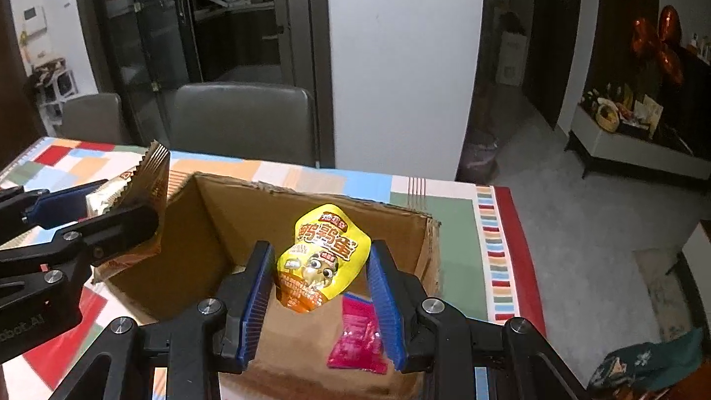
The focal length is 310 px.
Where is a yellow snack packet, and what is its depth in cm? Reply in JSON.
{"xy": [330, 250], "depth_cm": 11.3}
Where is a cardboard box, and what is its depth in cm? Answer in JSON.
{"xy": [215, 221], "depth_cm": 32.1}
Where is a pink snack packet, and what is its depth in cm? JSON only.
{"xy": [358, 348], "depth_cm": 25.6}
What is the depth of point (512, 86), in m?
2.774
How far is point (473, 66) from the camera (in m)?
1.050
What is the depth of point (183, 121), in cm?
66.7
